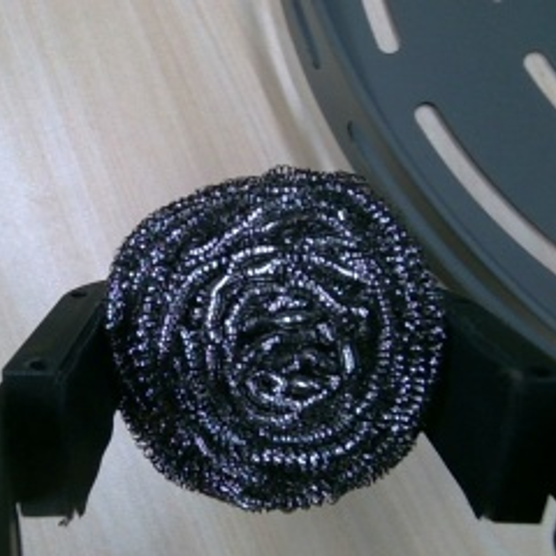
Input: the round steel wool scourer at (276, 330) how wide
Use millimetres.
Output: 46 millimetres
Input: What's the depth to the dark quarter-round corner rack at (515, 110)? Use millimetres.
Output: 170 millimetres
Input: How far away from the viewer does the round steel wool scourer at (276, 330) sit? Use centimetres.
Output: 6.5 centimetres
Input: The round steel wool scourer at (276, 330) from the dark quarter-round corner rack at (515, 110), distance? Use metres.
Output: 0.155 metres
